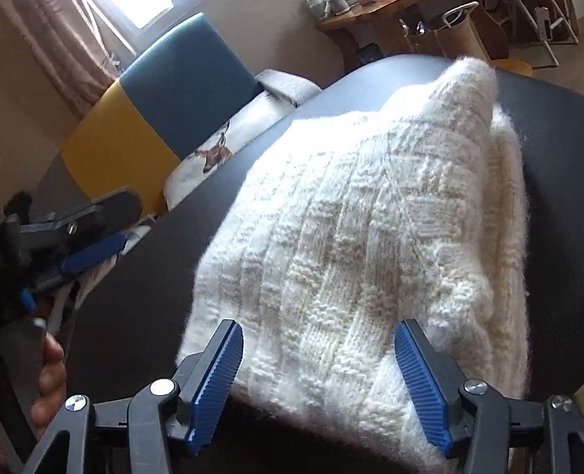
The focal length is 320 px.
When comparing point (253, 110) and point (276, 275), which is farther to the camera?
point (253, 110)

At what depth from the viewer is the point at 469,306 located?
0.334ft

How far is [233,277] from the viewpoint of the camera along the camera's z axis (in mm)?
195

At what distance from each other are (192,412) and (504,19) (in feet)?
5.615

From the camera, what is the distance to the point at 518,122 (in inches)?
8.98

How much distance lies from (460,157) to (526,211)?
10.3 centimetres

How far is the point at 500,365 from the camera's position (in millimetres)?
104

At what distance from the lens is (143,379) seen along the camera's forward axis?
0.325 m

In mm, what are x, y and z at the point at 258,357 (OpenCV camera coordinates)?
(-20, 67, 166)

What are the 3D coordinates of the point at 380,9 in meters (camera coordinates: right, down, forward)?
(0.247, -0.674, 0.725)

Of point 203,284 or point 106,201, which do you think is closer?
point 106,201

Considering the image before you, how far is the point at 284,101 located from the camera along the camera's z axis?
867 mm

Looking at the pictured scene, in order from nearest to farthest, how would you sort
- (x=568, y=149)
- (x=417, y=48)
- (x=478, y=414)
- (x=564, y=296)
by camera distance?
(x=478, y=414), (x=564, y=296), (x=568, y=149), (x=417, y=48)

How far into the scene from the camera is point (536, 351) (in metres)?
0.129

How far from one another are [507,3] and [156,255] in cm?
165.1

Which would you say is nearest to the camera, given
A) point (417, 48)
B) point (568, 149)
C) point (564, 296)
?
point (564, 296)

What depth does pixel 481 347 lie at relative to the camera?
0.100m

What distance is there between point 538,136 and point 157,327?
1.568ft

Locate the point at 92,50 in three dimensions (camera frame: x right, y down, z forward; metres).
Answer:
(-0.782, -0.705, 0.870)

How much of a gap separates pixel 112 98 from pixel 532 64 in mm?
1776

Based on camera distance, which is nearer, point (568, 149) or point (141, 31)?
point (568, 149)

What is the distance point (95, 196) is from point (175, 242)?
2.617 feet

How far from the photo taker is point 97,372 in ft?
1.357
